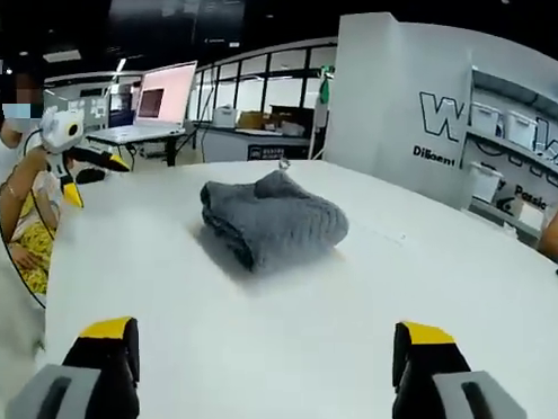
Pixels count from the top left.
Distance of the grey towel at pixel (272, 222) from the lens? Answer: I'd say 306 mm.
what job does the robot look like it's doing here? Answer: It looks like it's handling or folding a cloth on a tabletop.
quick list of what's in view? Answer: grey cloth, white table, gripper tips, robot arm, laptop, person, shelves, bins, wall lettering
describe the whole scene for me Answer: A folded dark grey cloth sits on a white table, with two black and yellow gripper tips at the bottom of the view. On the left there's a white robot arm with a yellow-tipped gripper, a person in yellow patterned clothing and an open laptop. Behind is an office-like room with windows, and a white wall on the right with lettering and shelves of bins.
